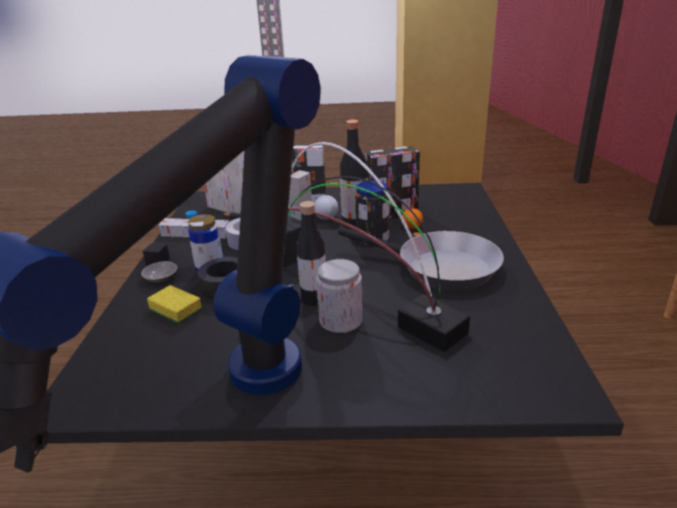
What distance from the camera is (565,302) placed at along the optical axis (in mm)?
2237

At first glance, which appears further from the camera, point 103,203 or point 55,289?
point 103,203

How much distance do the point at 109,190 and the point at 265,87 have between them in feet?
0.894

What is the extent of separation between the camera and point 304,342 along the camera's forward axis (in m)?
1.056

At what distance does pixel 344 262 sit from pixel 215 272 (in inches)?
14.43

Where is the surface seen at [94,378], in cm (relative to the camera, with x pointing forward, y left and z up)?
(98.7, 45.6, -23.3)

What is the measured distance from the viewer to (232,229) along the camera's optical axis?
1.418 metres

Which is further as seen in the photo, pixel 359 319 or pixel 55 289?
pixel 359 319

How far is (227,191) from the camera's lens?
1.599 metres

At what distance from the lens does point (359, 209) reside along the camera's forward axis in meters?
1.374

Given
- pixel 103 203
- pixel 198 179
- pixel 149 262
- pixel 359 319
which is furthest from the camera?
pixel 149 262

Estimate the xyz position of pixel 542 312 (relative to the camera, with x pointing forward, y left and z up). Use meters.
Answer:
(1.110, -0.427, -0.123)

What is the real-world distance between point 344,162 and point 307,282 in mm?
411

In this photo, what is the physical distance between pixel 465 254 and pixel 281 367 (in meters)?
0.611

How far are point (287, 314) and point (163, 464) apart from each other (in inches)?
38.23

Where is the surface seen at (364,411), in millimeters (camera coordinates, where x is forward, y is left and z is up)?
(886, -43, -264)

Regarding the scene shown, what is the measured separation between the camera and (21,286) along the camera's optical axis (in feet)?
1.693

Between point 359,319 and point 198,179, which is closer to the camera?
point 198,179

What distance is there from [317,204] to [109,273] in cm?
155.9

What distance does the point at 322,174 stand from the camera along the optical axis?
62.87 inches

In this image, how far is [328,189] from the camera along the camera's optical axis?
1777 mm

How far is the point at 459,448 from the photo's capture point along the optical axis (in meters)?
1.594

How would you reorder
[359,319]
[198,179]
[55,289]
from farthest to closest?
[359,319] → [198,179] → [55,289]
